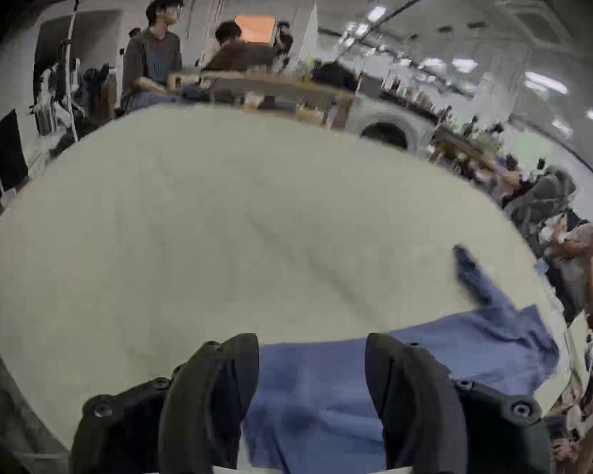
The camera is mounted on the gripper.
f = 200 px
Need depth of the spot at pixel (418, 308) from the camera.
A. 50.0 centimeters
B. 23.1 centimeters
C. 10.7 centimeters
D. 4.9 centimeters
B. 23.1 centimeters
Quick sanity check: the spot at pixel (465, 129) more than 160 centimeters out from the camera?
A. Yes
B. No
A. Yes
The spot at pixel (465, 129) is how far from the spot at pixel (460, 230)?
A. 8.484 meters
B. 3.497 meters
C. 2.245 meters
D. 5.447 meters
D. 5.447 meters
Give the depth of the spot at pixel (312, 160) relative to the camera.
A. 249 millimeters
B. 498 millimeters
B. 498 millimeters
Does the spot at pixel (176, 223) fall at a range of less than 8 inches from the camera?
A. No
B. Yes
A. No
